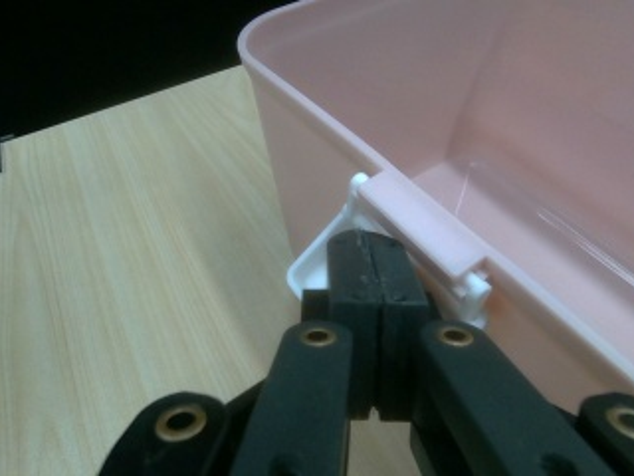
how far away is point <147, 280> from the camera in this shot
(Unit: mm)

240 mm.

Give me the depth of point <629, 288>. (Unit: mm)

217 mm.

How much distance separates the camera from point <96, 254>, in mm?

254 mm.

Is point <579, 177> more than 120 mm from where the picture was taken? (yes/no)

Yes.

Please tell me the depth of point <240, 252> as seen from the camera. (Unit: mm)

248 mm.

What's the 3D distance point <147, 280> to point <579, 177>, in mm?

244 mm.

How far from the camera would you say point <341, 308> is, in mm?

73 mm.

